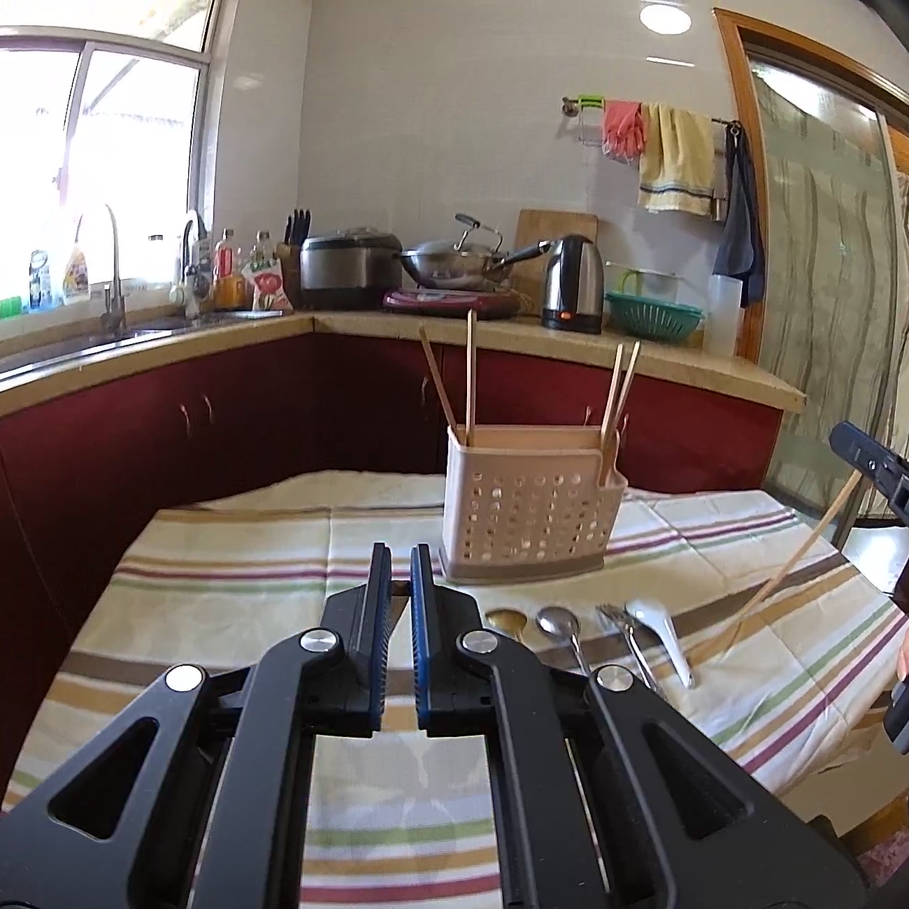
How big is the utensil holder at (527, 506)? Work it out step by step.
Real size ≈ 15.6 cm
Opposite edges: (533, 426), (533, 580)
Apparent size = 580 − 426 = 154 px
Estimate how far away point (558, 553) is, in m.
0.407
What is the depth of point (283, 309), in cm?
118.0
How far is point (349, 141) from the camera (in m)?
1.370
